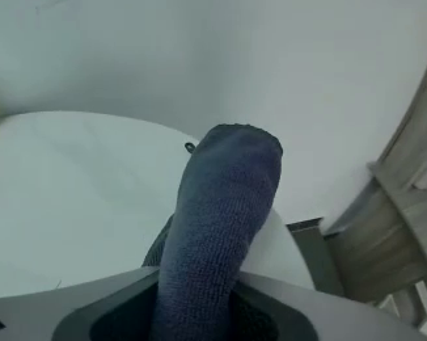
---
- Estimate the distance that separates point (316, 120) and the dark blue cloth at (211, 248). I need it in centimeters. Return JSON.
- {"value_cm": 45.5}
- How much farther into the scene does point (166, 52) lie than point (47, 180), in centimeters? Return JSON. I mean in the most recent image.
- {"value_cm": 12.2}
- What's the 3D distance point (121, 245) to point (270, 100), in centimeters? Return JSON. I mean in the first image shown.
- {"value_cm": 36.9}
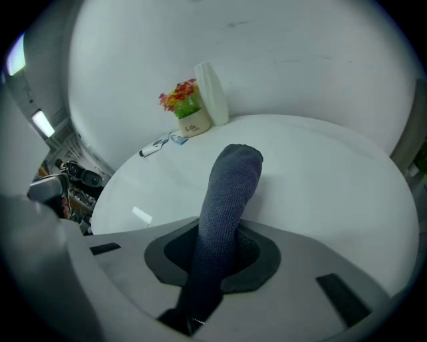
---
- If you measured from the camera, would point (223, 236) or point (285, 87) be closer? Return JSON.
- {"value": "point (223, 236)"}
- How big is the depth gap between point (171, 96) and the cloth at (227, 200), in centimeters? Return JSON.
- {"value_cm": 17.3}
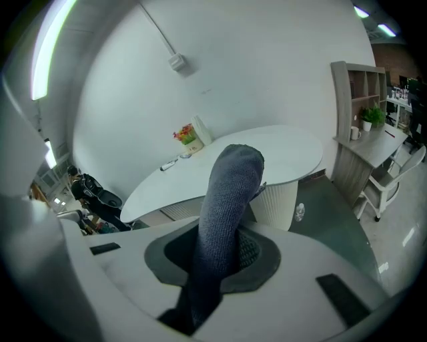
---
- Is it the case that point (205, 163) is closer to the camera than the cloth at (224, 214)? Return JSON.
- {"value": false}
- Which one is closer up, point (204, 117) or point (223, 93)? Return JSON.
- {"value": "point (223, 93)"}
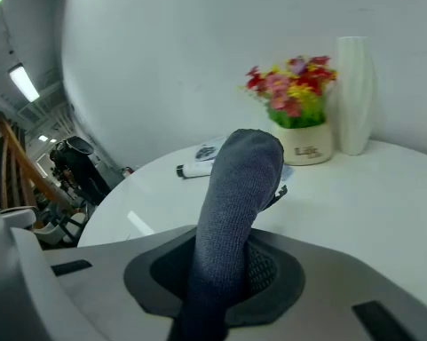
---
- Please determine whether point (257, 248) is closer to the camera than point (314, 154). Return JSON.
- {"value": true}
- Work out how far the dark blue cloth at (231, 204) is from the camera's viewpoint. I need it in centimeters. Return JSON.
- {"value_cm": 8.0}
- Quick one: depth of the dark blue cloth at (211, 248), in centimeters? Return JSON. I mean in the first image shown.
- {"value_cm": 7.9}
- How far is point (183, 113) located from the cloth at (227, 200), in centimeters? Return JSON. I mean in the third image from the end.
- {"value_cm": 34.9}
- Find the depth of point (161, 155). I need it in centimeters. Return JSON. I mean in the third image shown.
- {"value_cm": 88.1}
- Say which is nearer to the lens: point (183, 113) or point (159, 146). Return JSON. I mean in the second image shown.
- {"value": "point (183, 113)"}
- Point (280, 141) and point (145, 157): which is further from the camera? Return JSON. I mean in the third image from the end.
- {"value": "point (145, 157)"}
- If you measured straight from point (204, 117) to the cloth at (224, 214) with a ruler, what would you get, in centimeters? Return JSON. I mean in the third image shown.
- {"value_cm": 69.9}
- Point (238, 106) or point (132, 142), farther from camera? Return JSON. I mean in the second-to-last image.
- {"value": "point (132, 142)"}
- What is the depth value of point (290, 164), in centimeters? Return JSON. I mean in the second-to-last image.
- {"value_cm": 23.9}
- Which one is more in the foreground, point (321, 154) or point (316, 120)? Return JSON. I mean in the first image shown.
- {"value": "point (316, 120)"}
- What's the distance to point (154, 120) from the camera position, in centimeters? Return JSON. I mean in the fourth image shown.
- {"value_cm": 60.7}
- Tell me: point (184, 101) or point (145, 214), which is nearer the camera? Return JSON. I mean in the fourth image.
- {"value": "point (145, 214)"}
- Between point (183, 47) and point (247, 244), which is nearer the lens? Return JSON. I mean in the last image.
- {"value": "point (247, 244)"}
